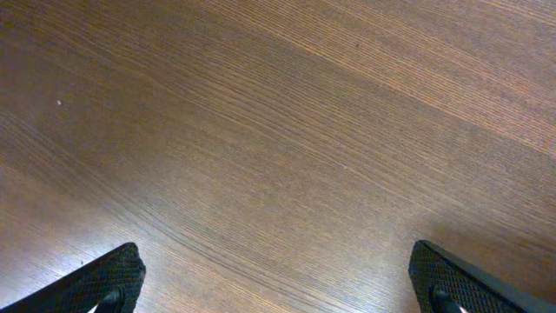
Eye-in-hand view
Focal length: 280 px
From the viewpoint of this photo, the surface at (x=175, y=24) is 33 centimeters away.
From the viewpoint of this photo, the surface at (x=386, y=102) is 31 centimeters away.
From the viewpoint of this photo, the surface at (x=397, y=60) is 31 centimeters away.
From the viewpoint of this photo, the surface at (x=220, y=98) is 33 centimeters away.
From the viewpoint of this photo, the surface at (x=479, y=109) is 30 centimeters away.
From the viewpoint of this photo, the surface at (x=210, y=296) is 34 centimeters away.
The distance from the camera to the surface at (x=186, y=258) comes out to 34 centimeters.
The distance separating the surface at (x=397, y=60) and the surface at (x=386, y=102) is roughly 5 centimeters.
